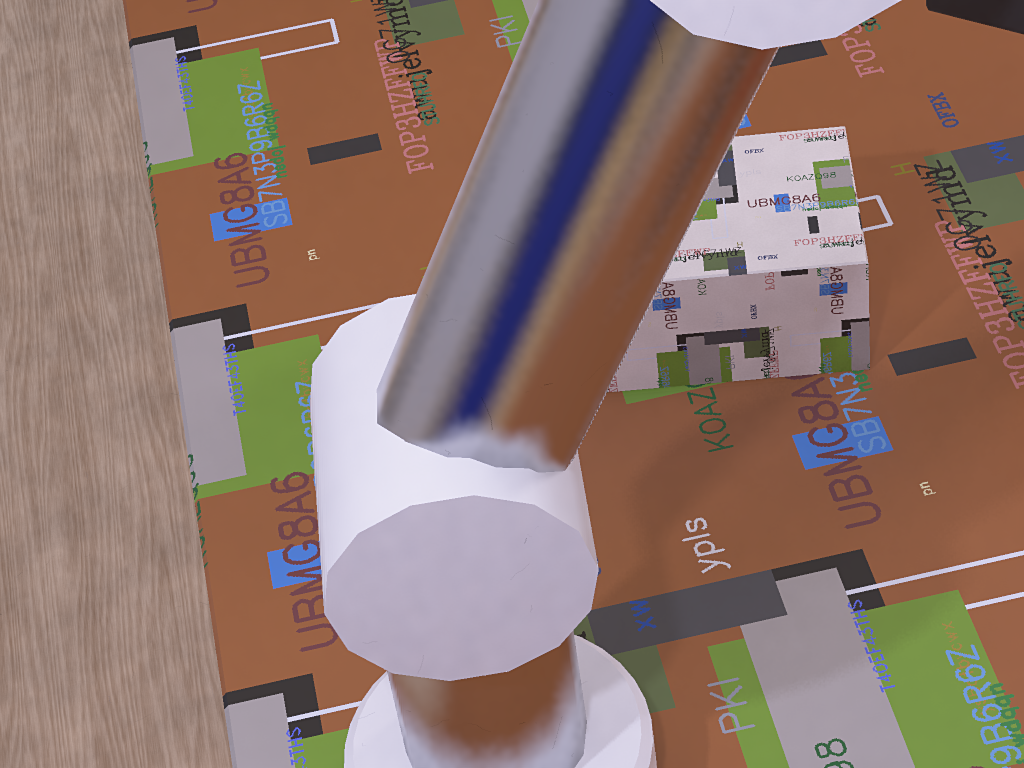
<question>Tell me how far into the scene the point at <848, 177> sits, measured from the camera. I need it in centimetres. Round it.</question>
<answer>107 centimeters</answer>
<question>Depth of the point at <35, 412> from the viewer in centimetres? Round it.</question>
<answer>249 centimeters</answer>
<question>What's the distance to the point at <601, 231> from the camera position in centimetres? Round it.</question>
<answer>70 centimeters</answer>
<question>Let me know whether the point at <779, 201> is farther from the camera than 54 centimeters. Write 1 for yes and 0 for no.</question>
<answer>1</answer>
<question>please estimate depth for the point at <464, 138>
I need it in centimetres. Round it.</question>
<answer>122 centimeters</answer>
